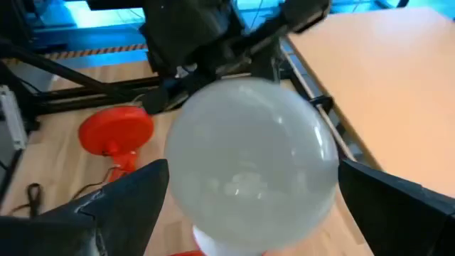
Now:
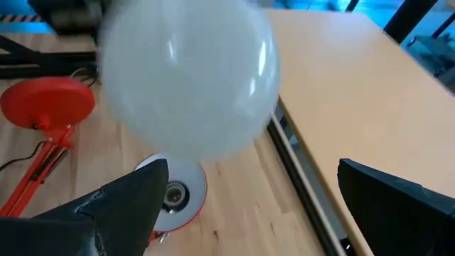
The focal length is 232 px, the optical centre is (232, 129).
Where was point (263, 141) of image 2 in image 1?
hidden
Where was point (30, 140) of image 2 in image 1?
[101, 166]
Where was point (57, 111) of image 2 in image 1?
[123, 138]
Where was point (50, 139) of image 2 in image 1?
[119, 165]
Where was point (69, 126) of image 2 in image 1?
[133, 152]
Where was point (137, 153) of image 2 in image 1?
hidden
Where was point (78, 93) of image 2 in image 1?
[141, 120]
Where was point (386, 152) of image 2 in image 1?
out of view
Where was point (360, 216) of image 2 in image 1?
on the gripper
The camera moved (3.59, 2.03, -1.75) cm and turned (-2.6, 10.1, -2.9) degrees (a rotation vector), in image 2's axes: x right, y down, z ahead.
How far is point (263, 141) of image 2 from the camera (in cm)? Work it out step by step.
Same point in image 1: hidden, so can't triangulate
Depth ≈ 59.8 cm
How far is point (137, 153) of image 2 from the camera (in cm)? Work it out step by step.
Same point in image 1: hidden, so can't triangulate
Depth ≈ 51.2 cm
